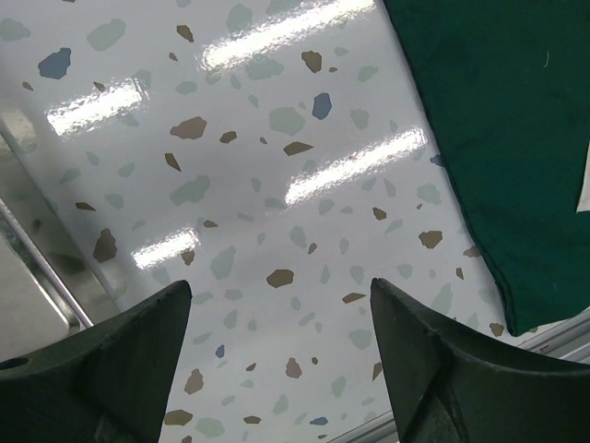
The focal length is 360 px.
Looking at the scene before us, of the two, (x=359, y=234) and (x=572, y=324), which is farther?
(x=572, y=324)

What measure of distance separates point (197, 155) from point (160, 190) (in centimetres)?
3.1

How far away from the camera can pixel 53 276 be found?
0.705 ft

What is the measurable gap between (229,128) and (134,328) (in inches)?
5.70

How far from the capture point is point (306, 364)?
0.280m

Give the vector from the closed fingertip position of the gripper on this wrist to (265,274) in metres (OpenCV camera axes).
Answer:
(-0.016, 0.010, 0.100)

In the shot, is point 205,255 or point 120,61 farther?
point 205,255

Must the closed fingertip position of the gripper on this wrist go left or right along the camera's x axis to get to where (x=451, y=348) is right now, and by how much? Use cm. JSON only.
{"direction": "right", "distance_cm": 4.1}

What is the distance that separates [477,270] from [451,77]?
15.1 centimetres

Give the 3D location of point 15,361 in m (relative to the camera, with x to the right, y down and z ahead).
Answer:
(-0.059, 0.028, 0.074)

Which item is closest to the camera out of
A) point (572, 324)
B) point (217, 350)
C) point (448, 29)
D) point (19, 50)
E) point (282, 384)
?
point (19, 50)

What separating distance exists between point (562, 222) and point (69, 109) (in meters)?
0.356

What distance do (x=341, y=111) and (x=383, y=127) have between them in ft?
0.101

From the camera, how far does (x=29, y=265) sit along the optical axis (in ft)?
0.690

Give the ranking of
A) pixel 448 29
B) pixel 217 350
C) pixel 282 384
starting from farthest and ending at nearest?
pixel 282 384, pixel 217 350, pixel 448 29

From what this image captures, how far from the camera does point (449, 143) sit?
0.243 meters

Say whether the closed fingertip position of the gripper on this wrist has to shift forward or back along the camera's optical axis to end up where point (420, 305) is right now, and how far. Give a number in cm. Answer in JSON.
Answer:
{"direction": "back", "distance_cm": 3.5}

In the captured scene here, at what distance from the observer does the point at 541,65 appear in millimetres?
241

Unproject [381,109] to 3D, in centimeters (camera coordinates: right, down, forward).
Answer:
(5.1, -7.4, 23.0)

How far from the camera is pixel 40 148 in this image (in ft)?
0.639

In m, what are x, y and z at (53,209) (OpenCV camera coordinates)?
(-0.143, -0.009, 0.206)

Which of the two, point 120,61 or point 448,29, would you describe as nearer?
point 120,61

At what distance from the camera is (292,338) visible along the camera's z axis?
0.270m

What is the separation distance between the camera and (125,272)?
0.226 metres

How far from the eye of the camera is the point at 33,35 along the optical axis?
7.05 inches

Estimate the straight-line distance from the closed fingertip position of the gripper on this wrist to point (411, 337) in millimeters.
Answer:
63

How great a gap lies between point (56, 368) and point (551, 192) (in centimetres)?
32.3
